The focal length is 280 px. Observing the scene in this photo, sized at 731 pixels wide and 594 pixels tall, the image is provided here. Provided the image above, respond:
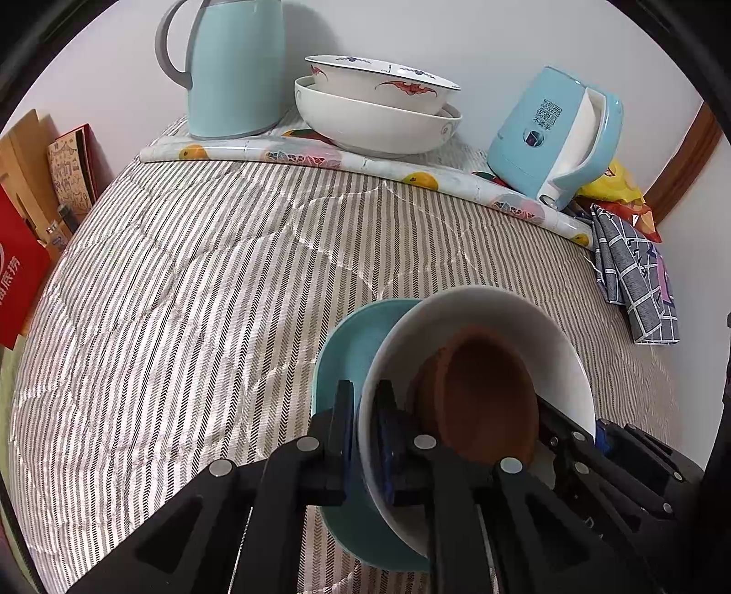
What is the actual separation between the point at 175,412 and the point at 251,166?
238 millimetres

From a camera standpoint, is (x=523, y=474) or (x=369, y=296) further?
(x=369, y=296)

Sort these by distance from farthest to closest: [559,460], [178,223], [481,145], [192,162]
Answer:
1. [481,145]
2. [192,162]
3. [178,223]
4. [559,460]

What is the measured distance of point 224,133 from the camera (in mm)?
249

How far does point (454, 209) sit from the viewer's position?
26.6cm

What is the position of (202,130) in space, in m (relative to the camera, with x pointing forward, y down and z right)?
(0.241, -0.224, -0.190)

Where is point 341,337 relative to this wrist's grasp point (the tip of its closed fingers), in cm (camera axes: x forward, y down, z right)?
(0.5, -2.5, -0.9)

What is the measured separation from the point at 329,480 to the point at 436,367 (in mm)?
53

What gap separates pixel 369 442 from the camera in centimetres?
8.5

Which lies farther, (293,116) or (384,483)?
(293,116)

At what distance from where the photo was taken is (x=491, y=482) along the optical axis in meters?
0.065

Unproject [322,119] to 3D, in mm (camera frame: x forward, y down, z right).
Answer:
(218, -190, -37)

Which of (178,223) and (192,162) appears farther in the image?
(192,162)

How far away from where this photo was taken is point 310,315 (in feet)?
0.591

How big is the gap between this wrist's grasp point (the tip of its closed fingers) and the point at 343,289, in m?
0.084

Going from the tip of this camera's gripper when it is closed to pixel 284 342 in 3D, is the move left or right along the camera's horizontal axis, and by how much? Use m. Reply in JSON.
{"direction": "left", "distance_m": 0.047}

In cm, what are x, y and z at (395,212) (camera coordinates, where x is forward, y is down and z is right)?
(24.4, -9.6, 3.1)

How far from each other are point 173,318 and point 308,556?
17.1 cm

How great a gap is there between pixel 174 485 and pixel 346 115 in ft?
1.007

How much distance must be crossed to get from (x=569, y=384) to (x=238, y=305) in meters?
0.205

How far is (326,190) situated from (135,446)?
0.255 metres

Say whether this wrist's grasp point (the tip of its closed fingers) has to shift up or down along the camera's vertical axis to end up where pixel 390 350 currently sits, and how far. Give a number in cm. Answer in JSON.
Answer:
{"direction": "up", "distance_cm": 2.3}

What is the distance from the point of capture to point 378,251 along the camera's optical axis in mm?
216

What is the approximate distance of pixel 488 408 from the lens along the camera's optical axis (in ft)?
0.375

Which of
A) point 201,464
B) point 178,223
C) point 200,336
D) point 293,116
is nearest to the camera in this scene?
point 201,464

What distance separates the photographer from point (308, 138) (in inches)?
10.85

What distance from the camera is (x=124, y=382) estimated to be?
0.429 feet
